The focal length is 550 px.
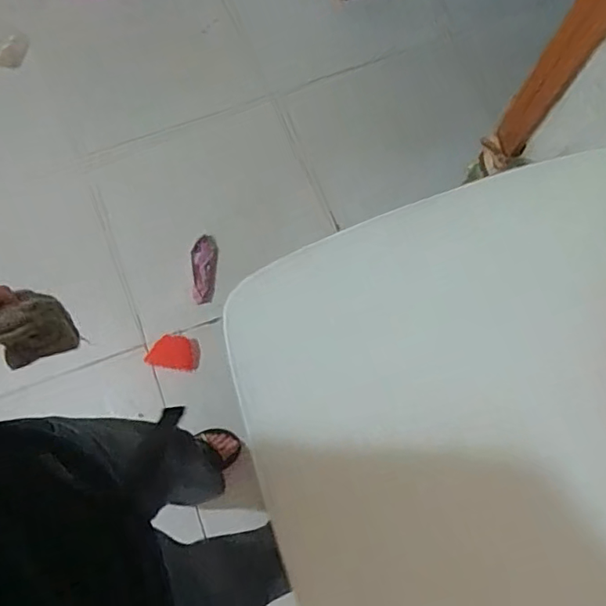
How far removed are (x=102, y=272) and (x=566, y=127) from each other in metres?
1.169

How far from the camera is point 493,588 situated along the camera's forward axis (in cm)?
60.0

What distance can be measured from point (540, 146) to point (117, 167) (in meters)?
1.064

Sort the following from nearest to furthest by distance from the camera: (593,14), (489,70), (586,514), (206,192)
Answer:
1. (586,514)
2. (593,14)
3. (206,192)
4. (489,70)

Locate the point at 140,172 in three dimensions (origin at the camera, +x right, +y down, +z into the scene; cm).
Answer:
(-44.4, -35.6, 149.7)

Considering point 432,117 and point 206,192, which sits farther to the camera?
point 432,117

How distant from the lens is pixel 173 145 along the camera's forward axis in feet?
5.037

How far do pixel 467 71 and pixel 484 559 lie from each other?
5.391 ft

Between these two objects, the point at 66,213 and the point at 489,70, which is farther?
the point at 489,70

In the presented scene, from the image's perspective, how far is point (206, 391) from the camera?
4.808ft

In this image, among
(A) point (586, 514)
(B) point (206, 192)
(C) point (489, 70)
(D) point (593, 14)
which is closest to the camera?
(A) point (586, 514)

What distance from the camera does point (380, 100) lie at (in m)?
1.924

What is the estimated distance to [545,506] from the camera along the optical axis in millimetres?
637

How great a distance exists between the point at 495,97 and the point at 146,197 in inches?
47.05

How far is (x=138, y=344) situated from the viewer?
4.828 feet

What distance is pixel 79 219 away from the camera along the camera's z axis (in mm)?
1502

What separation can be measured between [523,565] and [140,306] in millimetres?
1160

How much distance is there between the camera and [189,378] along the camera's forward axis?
1463 millimetres

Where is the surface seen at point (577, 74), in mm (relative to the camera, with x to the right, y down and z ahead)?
(439, -365, 877)

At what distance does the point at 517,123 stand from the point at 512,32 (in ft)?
3.122

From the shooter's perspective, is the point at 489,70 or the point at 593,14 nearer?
the point at 593,14

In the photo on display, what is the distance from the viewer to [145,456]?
0.540 m

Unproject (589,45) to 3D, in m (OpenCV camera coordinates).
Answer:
(0.433, -0.388, 0.827)
